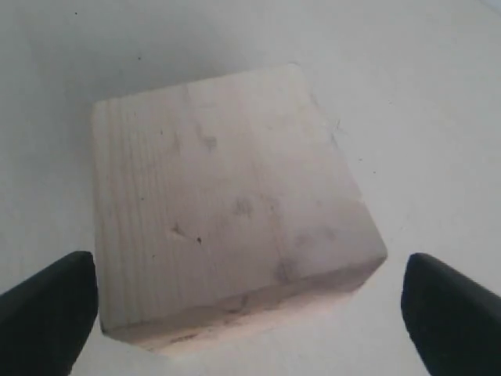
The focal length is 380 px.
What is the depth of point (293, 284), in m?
0.11
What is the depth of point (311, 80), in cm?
23.8
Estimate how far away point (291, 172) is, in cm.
12.0
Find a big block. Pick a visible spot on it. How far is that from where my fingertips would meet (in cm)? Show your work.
Where the fingertips would meet: at (247, 275), depth ≈ 12.0 cm
Big block: at (228, 197), depth ≈ 11.7 cm
Forward = object depth − fingertip depth = 11.7 − 12.0 = -0.3 cm
Right of the fingertips ≈ -0.6 cm
Down from the fingertips ≈ -2.5 cm
Distance = √(forward² + right² + down²) = √((-0.3)² + (-0.6)² + (-2.5)²) = 2.6 cm
